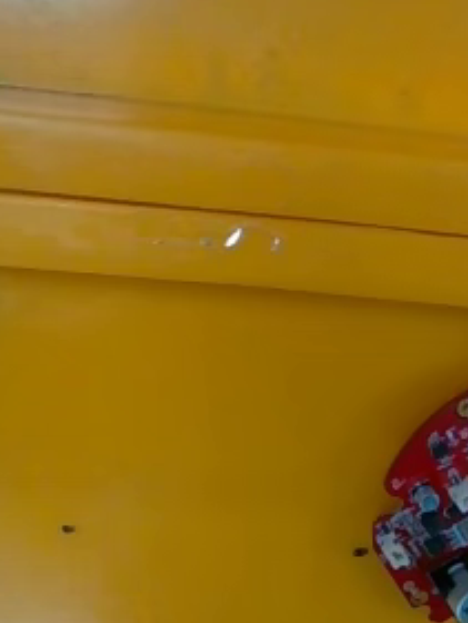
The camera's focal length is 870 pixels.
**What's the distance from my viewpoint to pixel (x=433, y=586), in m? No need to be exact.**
0.27 m

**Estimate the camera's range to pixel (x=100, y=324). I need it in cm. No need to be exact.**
26 cm

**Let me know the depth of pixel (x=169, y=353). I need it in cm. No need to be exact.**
26 cm

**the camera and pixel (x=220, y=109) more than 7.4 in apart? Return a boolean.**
true

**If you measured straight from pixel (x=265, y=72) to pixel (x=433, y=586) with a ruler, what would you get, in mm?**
164 mm

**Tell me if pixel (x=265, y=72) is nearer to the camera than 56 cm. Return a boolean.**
true

